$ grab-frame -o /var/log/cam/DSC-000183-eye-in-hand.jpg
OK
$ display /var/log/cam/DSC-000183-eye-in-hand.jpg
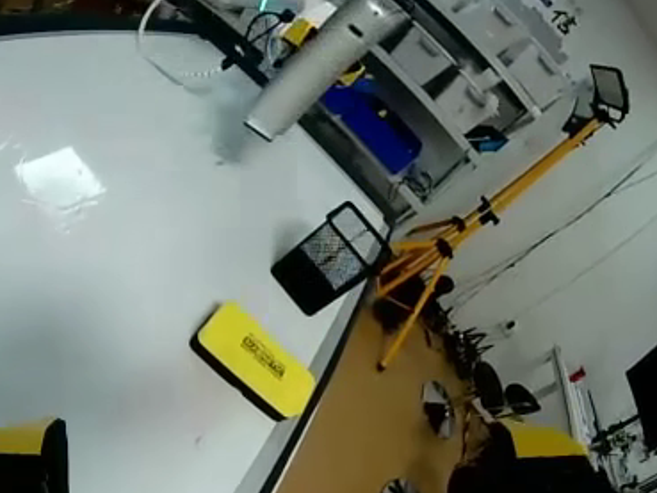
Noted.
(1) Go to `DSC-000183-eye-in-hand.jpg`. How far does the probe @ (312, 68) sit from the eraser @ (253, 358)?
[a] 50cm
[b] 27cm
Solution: b
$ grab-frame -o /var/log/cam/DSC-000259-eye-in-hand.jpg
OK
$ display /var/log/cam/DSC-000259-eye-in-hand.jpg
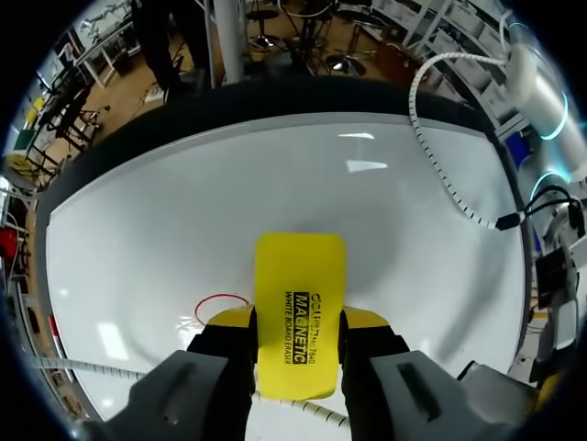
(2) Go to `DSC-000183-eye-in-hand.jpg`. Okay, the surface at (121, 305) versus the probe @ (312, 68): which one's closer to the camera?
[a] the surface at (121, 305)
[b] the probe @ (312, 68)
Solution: a
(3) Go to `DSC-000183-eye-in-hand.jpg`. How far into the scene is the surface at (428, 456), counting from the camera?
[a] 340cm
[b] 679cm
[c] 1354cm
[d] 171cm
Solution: d
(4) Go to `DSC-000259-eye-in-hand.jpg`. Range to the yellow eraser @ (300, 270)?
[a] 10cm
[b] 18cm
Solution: a
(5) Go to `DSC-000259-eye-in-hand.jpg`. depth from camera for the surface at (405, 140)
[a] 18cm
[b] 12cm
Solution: a
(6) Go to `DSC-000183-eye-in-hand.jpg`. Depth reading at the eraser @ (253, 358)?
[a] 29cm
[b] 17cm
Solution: a
